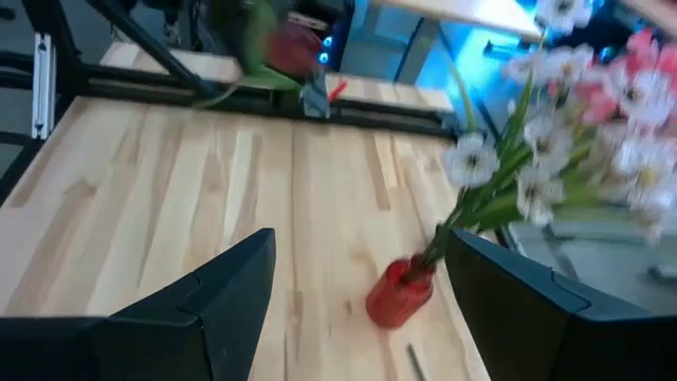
how much sideways and how much vertical for the gripper to target the vase
[mm] Roughly is fine. Return JSON. Use signs: + is right and up.
Answer: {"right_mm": 57, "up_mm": -200}
